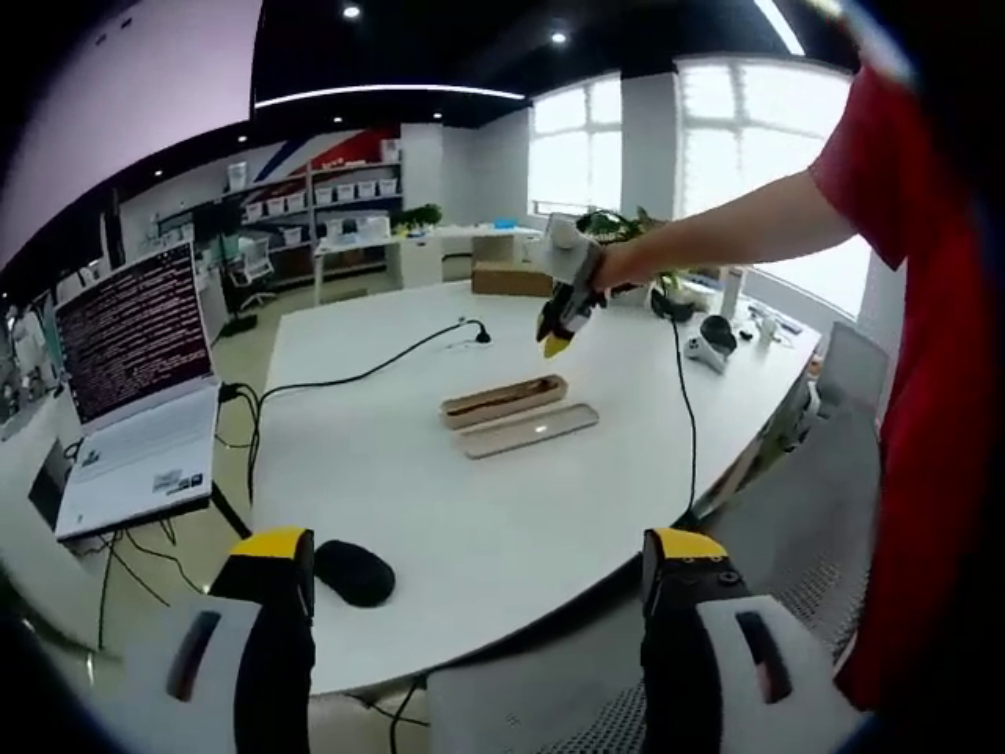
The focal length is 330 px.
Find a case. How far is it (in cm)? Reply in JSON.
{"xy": [503, 401], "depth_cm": 57.5}
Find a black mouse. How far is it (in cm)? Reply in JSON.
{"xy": [358, 572], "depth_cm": 28.1}
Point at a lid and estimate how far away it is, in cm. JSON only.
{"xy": [526, 429], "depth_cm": 53.5}
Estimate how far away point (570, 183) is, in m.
3.33
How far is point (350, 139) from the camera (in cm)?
349.4
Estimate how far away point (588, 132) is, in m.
2.84
